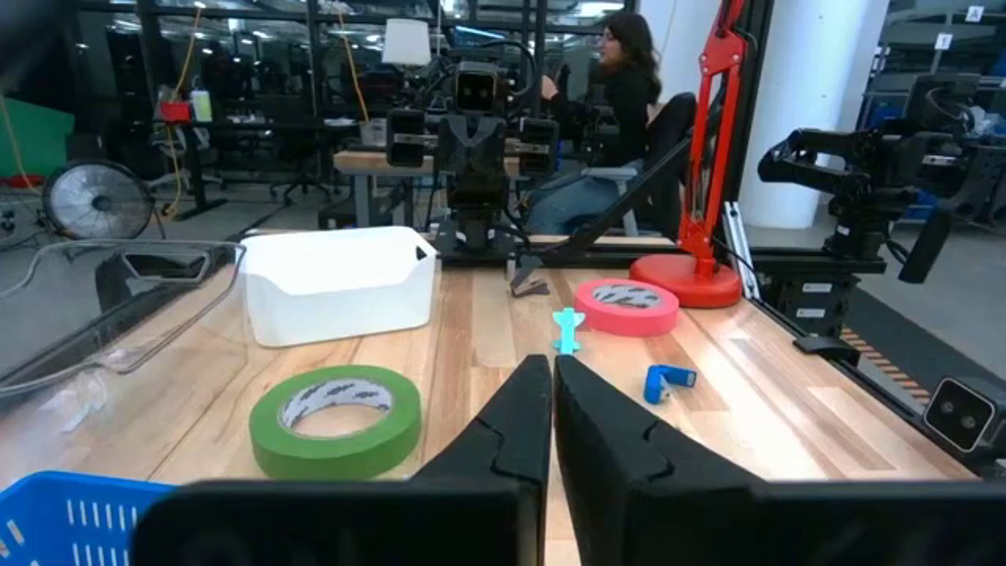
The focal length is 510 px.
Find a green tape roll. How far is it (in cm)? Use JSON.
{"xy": [294, 456], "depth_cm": 32.0}
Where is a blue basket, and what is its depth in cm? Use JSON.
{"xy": [68, 511], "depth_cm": 24.8}
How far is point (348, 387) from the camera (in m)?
0.41
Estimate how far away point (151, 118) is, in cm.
433.5
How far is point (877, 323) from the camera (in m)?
2.68
